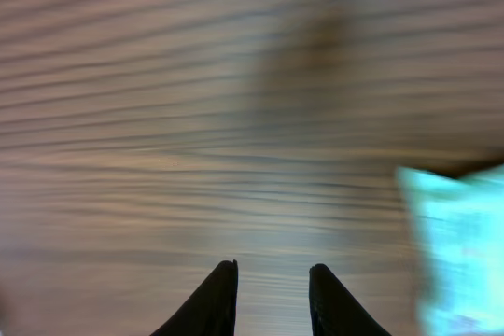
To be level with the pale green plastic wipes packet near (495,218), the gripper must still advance 45 millimetres.
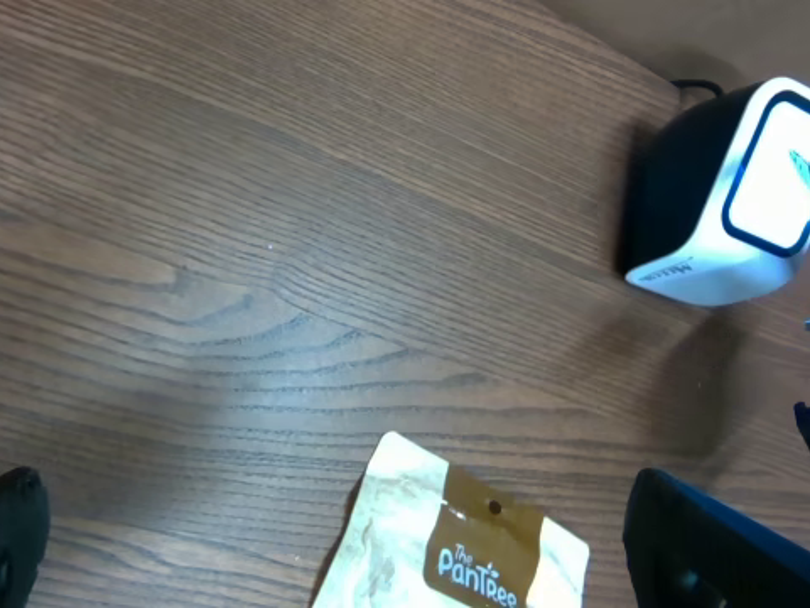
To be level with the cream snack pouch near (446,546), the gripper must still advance 130 millimetres.
